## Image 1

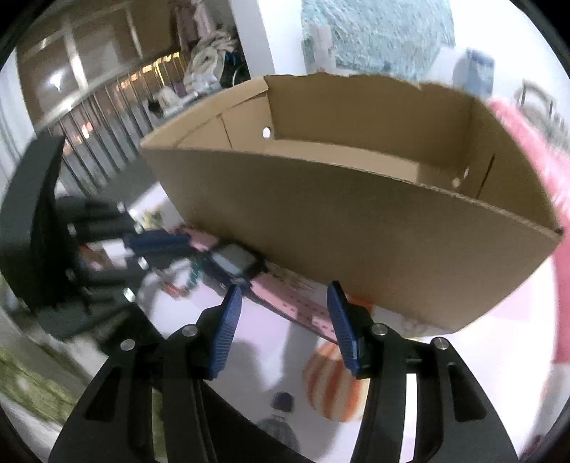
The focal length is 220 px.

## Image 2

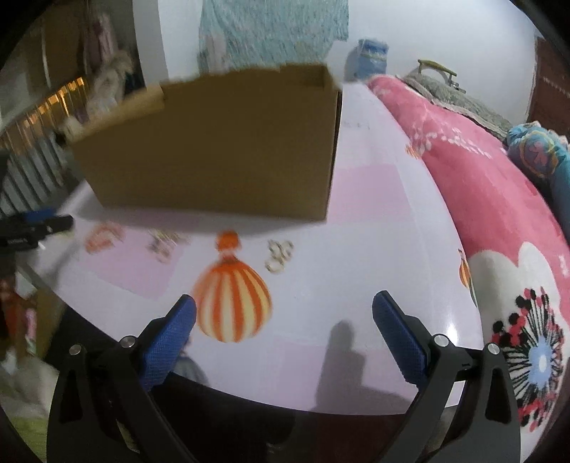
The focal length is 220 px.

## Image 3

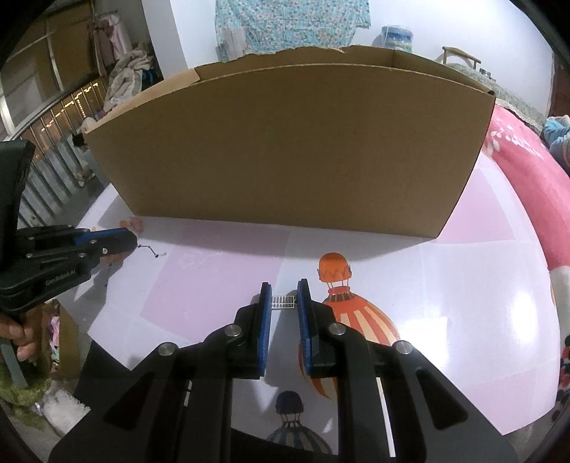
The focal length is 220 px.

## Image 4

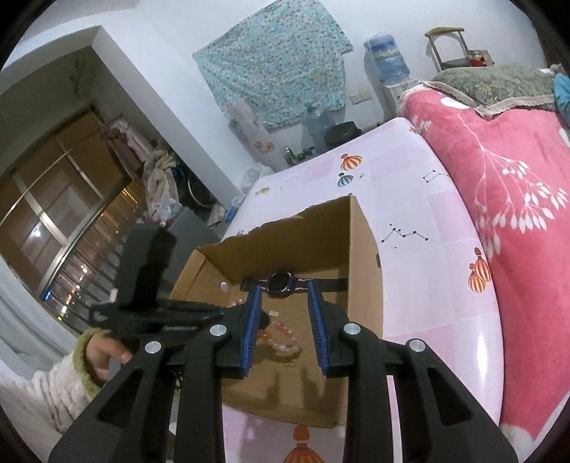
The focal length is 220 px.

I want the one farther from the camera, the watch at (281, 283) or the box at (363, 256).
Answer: watch
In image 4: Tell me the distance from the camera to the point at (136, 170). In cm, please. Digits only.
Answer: 190.7
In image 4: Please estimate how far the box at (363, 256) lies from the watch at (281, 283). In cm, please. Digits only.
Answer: 16.9
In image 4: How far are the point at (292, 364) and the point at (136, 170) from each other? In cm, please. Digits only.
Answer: 244.7
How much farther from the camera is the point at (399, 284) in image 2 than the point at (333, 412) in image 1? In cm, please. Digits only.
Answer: 3.7
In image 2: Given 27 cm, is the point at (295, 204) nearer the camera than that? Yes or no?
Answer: Yes
